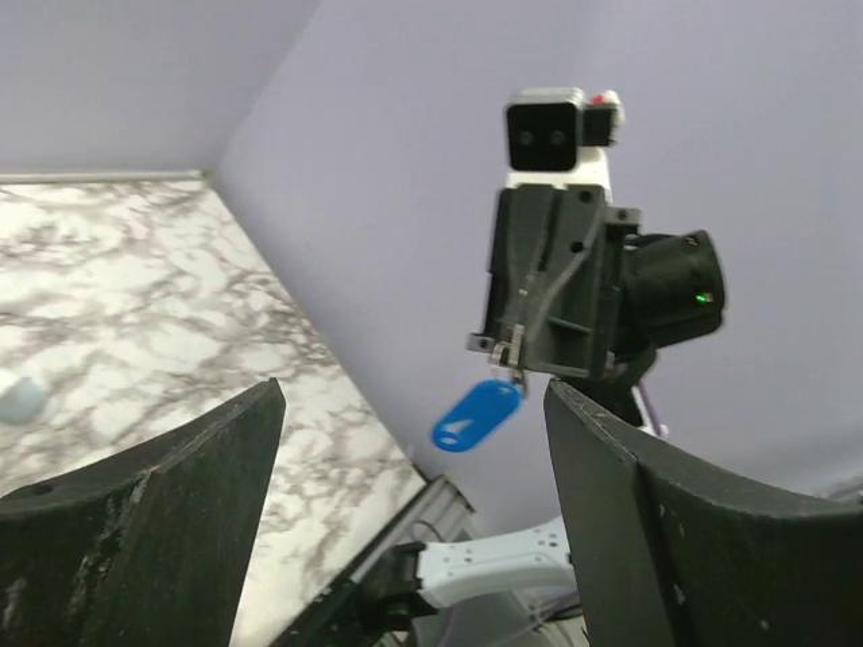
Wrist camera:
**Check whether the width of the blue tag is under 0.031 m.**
yes

